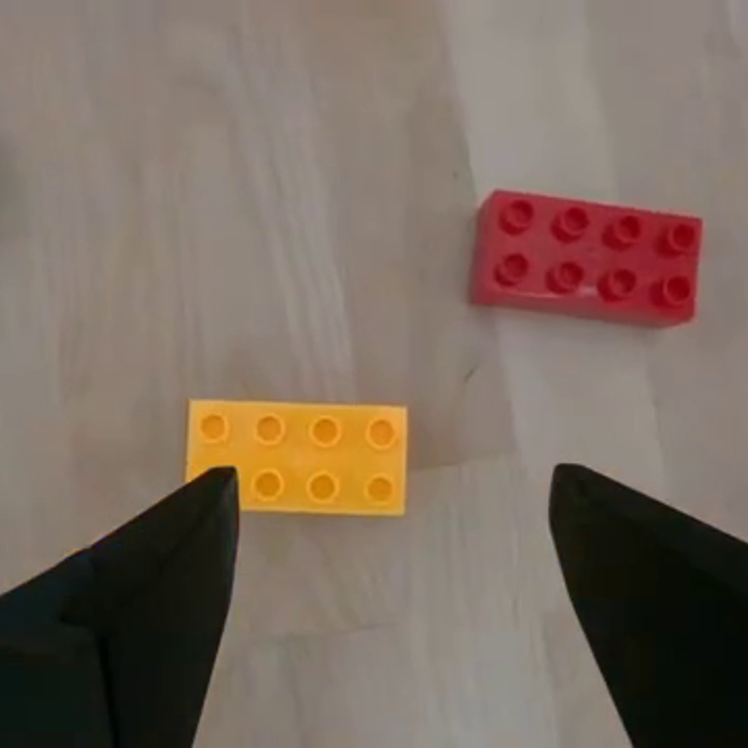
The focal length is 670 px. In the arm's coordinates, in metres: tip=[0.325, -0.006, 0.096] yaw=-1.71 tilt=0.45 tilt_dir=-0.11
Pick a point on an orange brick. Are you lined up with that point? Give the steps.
Orange brick: at (296, 458)
Spot straight below the gripper: (365, 470)
Offset right in the image ≈ -0.020 m
Offset up in the image ≈ 0.003 m
Image right, in the arm's axes = (cos(yaw), sin(yaw)) = (cos(-1.71), sin(-1.71)) = (-0.139, -0.990)
Image up, in the arm's axes = (-sin(yaw), cos(yaw)) = (0.990, -0.139)
Move = offset right · image right + offset up · image up = -0.020 · (-0.139, -0.990) + 0.003 · (0.990, -0.139) = (0.006, 0.019) m
Goal = tip + move = (0.325, -0.006) + (0.006, 0.019) = (0.331, 0.013) m
Distance to move = √(0.006² + 0.019²) = 0.01992 m
Lined up (within 0.02 m)? 0.01992 < 0.02, so yes
